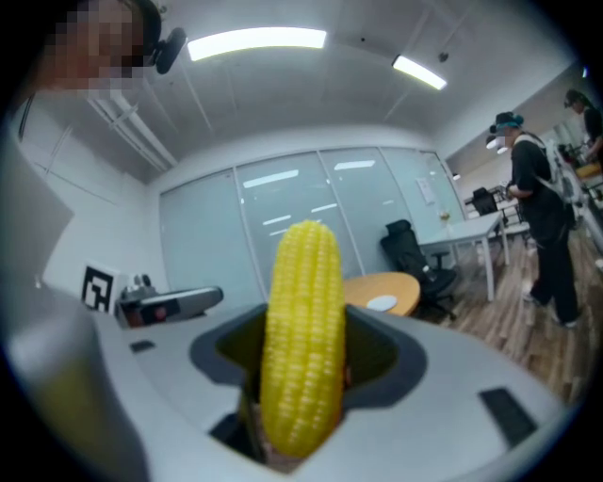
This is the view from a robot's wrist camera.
**Let me know the depth of the surface at (197, 136).**
4.9 ft

**What is the Euclidean distance between the surface at (398, 183) and the surface at (257, 229)?**
6.7 ft

**what depth is the surface at (390, 217) at**
5.5 ft

**What distance is the surface at (423, 203) from the camera at?**
6.1 ft

**Next, the distance between the surface at (390, 217) and the surface at (423, 203).**
2.7 ft

**Calculate the distance from the surface at (197, 136) to the surface at (410, 261).**
10.5 ft

